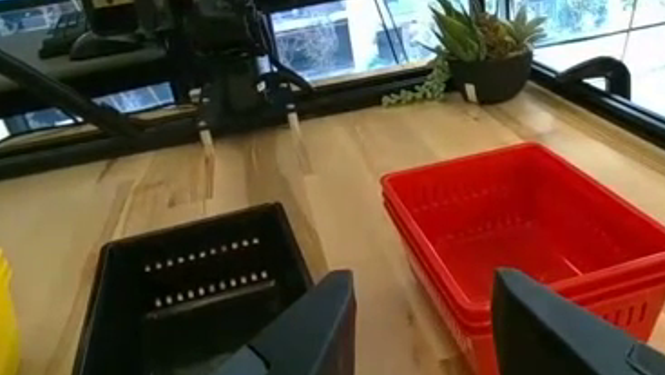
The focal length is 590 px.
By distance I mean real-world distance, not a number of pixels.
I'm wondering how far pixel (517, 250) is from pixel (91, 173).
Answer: I'd say 506mm.
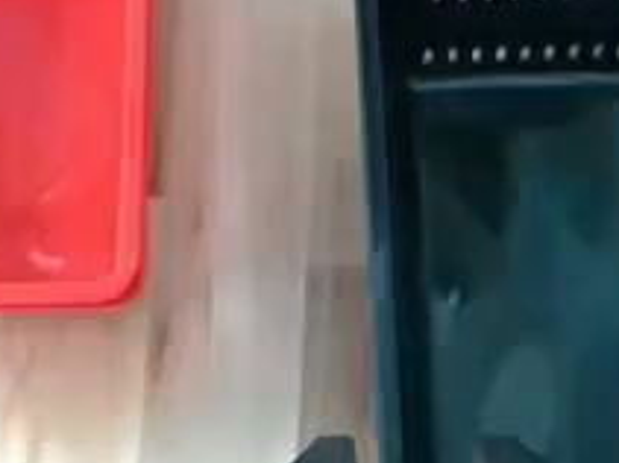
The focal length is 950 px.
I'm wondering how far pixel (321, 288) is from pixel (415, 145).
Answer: I'd say 54mm.
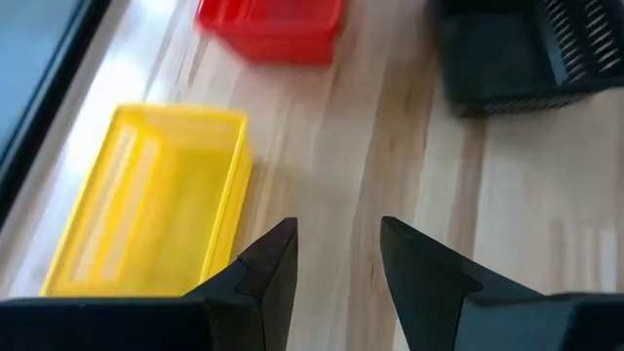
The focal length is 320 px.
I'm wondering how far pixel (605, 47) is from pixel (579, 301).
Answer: I'd say 268mm.
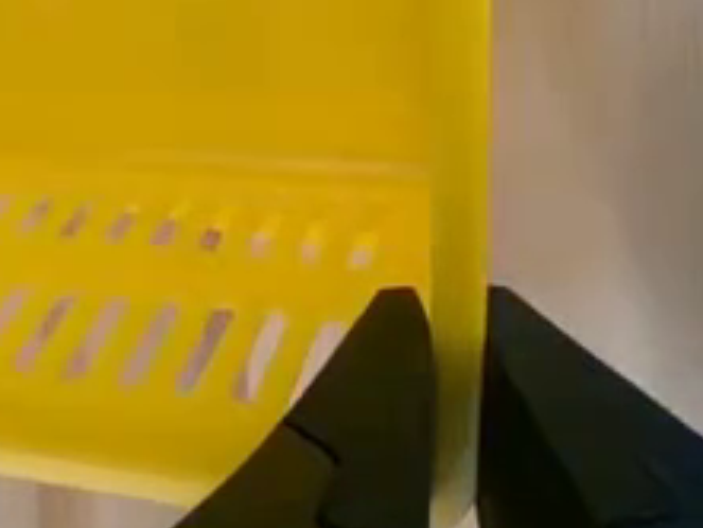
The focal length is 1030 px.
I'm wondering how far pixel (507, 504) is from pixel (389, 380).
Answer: I'd say 13mm.
